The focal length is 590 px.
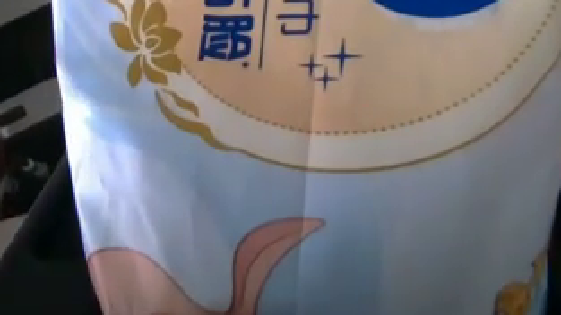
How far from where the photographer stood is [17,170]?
49.4 centimetres

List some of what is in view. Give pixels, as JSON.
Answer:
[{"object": "pack", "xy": [325, 58]}]

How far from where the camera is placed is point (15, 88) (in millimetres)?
524

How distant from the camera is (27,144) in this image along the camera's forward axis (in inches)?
19.87

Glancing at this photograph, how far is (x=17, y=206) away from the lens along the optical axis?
490 mm

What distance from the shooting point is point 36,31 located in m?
0.518

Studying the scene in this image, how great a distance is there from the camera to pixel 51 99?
1.679 feet
